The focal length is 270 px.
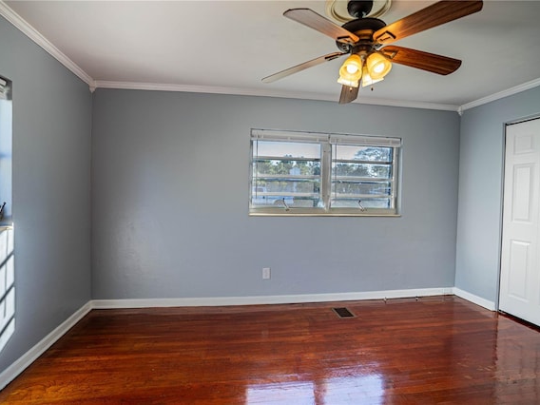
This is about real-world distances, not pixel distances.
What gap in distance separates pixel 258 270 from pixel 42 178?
208 cm

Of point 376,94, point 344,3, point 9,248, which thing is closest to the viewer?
point 344,3

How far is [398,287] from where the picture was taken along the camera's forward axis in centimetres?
329

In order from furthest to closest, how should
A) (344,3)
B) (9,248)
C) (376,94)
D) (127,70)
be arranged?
(376,94) → (127,70) → (9,248) → (344,3)

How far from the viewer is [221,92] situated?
9.52 feet

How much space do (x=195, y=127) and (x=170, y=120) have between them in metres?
0.26

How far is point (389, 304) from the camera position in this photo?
3114 mm

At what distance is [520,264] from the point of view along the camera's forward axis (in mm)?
2766

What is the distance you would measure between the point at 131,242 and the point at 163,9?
2150mm

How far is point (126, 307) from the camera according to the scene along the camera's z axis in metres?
2.87

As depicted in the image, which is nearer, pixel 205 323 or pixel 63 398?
pixel 63 398

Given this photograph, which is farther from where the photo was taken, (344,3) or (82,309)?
(82,309)

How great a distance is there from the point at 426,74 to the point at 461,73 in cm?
31

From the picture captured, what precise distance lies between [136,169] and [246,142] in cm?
118

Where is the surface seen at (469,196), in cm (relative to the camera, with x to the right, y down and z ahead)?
(240, -7, 327)

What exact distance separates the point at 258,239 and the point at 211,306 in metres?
0.88

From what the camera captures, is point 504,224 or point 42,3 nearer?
point 42,3

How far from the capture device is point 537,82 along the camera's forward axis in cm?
254

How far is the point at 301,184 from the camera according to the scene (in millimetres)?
3169

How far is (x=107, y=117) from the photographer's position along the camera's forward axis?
2.79 m

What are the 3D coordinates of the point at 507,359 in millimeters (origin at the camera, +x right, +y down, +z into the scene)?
(1828, 1212, 2095)

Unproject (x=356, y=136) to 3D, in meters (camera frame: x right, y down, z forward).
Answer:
(1.03, -0.78, 3.21)

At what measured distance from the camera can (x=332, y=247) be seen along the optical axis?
10.4ft
